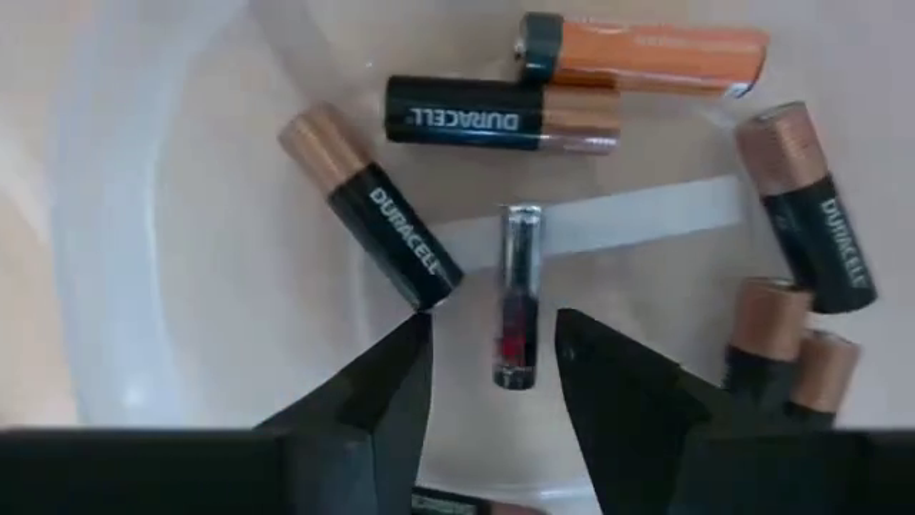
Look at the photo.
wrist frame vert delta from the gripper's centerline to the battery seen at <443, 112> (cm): 5.0 up
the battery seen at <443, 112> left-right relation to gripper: left
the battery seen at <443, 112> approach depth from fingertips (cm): 0.9
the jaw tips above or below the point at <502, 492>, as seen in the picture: above
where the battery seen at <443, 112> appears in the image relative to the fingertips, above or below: above
